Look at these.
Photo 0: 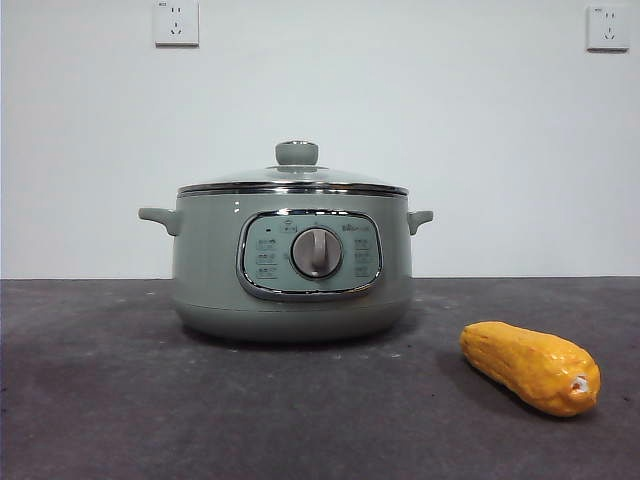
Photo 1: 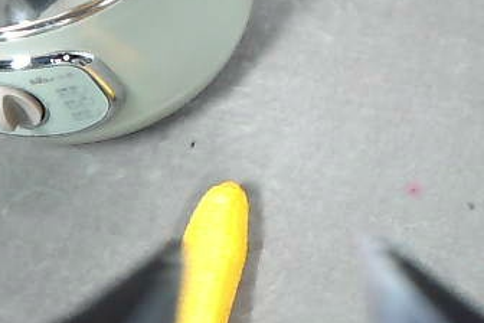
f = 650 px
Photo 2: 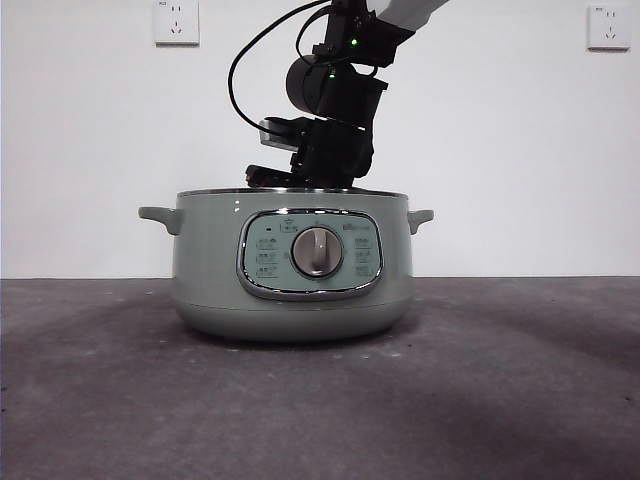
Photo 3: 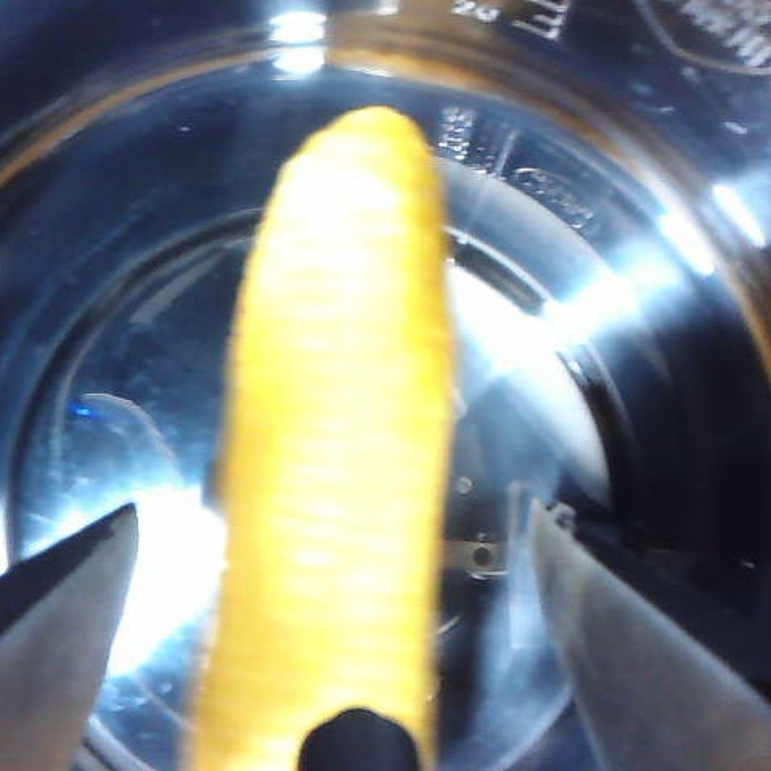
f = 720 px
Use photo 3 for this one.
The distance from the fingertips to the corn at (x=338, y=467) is 3.9 centimeters.
